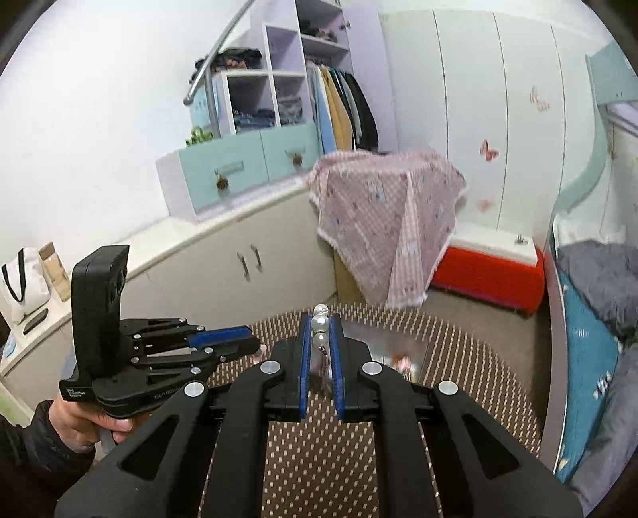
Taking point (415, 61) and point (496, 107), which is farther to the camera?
point (415, 61)

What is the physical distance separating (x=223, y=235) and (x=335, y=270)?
0.729 metres

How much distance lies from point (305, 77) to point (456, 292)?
5.032ft

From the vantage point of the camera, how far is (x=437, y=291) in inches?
56.68

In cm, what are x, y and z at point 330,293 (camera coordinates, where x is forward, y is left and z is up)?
(144.7, -7.4, -19.8)

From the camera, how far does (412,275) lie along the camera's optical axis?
94.2 centimetres

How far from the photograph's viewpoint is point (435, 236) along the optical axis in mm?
1169

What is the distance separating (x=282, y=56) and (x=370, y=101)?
2.065ft

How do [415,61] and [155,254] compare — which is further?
[415,61]

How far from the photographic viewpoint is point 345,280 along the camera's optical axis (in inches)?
52.95

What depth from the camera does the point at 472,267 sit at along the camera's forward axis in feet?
3.865

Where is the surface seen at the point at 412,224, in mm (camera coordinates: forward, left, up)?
(886, -362, 133)

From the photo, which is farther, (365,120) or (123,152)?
(365,120)

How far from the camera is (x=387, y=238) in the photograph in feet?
3.301

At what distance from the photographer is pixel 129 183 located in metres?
0.866

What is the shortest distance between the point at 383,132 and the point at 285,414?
1.637 meters

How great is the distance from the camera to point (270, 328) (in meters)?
0.429

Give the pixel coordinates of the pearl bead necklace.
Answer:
(320, 324)
